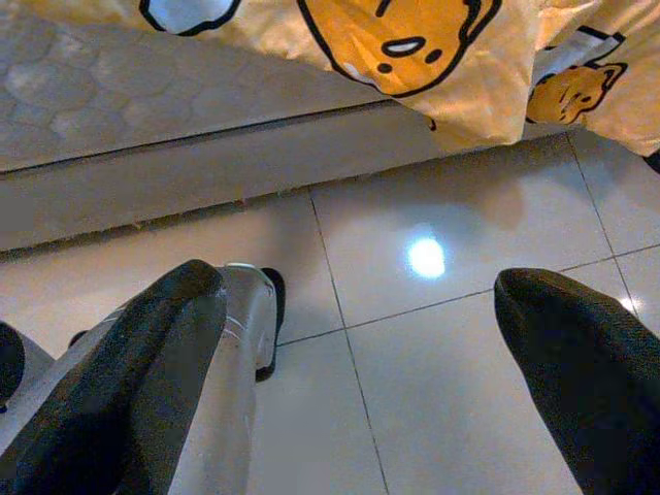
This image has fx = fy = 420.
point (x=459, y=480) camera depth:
66.7 cm
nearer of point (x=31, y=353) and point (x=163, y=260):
point (x=31, y=353)
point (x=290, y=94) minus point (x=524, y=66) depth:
14.7 cm
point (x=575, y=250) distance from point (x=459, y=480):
45.2 cm
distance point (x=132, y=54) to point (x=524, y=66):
30.7 cm
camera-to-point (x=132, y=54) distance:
34.2 cm
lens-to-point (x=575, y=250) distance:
76.3 cm
